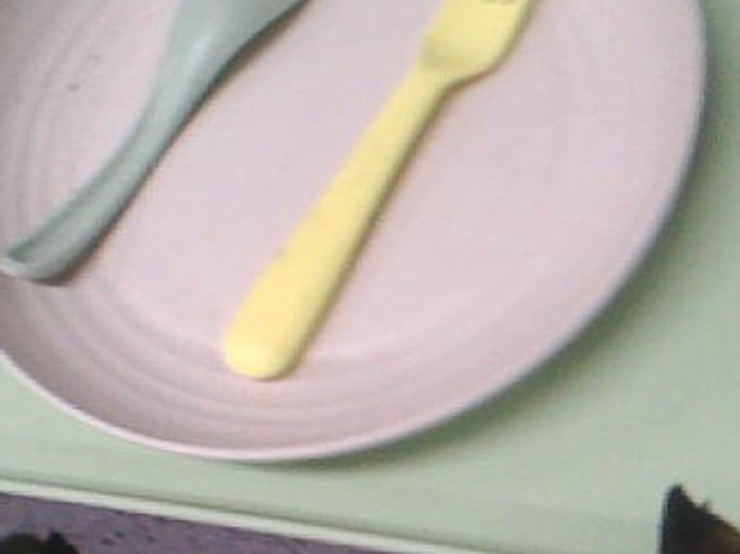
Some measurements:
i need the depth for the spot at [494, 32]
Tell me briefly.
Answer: From the viewpoint of this photo, the spot at [494, 32] is 13.5 inches away.
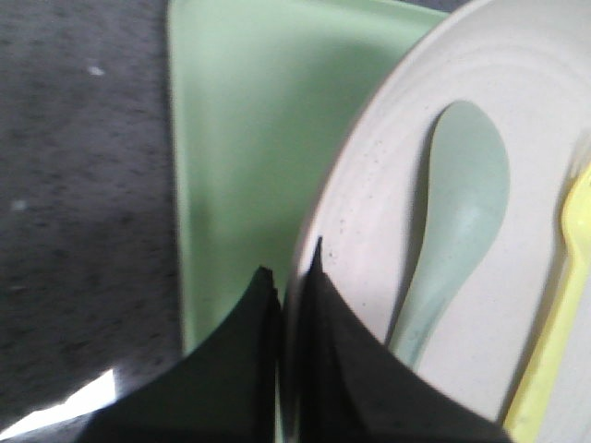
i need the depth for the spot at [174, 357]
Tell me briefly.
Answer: From the viewpoint of this photo, the spot at [174, 357] is 7.4 inches away.
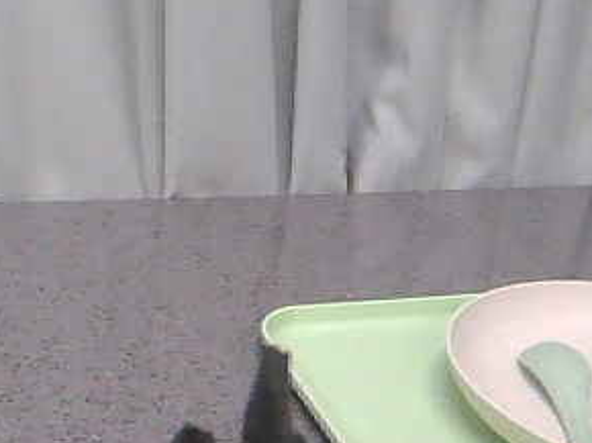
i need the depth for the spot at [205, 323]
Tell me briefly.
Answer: From the viewpoint of this photo, the spot at [205, 323] is 23.7 inches away.
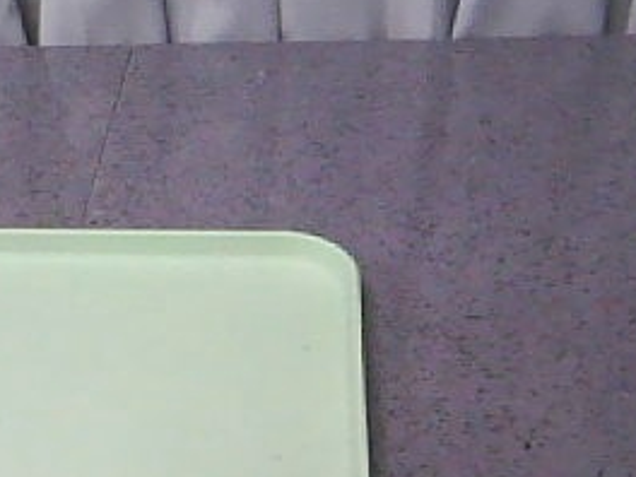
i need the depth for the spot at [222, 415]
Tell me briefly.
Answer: From the viewpoint of this photo, the spot at [222, 415] is 17.4 inches away.
